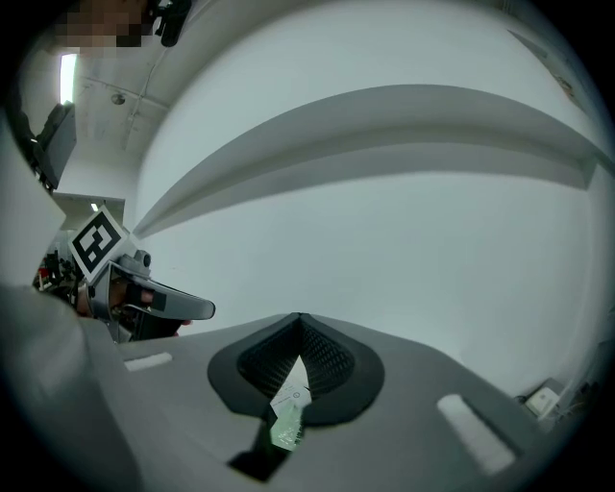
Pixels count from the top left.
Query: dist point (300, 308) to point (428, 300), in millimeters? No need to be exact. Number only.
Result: 399
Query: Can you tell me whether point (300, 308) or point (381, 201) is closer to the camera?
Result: point (381, 201)
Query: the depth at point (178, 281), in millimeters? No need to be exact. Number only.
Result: 934
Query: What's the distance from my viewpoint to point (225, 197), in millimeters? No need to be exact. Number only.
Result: 653
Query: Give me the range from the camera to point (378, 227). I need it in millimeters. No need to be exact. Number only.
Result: 381
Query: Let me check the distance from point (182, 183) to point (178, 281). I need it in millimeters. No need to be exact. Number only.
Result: 788
